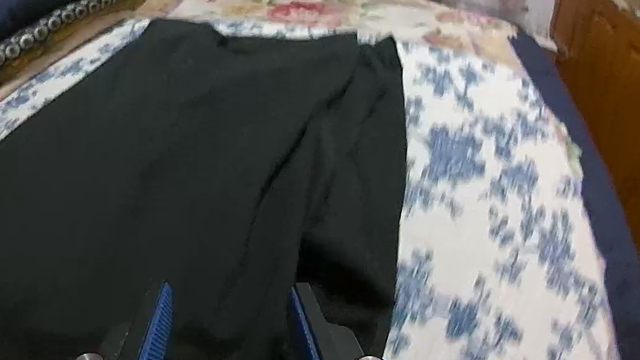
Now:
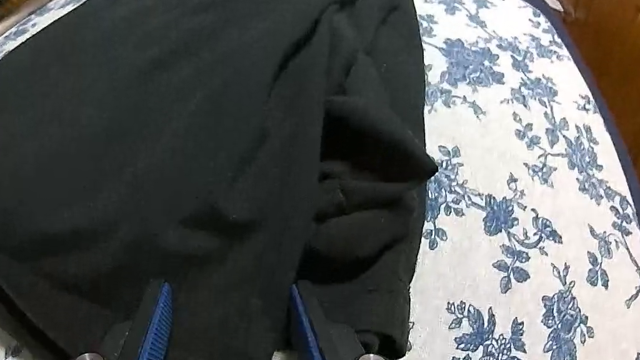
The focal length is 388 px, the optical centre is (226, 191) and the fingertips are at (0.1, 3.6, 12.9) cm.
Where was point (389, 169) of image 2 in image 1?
[358, 294]
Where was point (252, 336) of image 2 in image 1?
out of view
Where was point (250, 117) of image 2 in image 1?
[236, 237]
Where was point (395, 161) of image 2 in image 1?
[363, 291]
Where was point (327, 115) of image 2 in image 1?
[303, 244]
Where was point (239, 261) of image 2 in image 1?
out of view
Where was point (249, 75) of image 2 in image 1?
[236, 190]
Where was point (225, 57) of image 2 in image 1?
[216, 167]
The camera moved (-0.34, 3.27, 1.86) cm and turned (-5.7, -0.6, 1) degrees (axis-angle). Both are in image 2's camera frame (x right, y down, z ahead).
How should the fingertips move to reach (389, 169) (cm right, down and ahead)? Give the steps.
Match in image 1: (358, 294)
Lens distortion: too large to triangulate
Estimated depth ≈ 13.2 cm
Right of the camera ≈ 5.9 cm
Down from the camera ≈ -0.8 cm
From the fingertips = (right, down, depth) − fingertips = (5.9, -0.8, 13.2) − (0.1, 3.6, 12.9) = (5.8, -4.4, 0.3) cm
Between the fingers? no
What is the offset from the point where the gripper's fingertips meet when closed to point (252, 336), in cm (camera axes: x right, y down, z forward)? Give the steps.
Match in image 1: out of view, so can't triangulate
Estimated depth ≈ 11.2 cm
Right of the camera ≈ 0.8 cm
Down from the camera ≈ 4.4 cm
From the fingertips = (right, down, depth) − fingertips = (0.8, 4.4, 11.2) − (0.1, 3.6, 12.9) = (0.7, 0.8, -1.7) cm
Between the fingers? yes
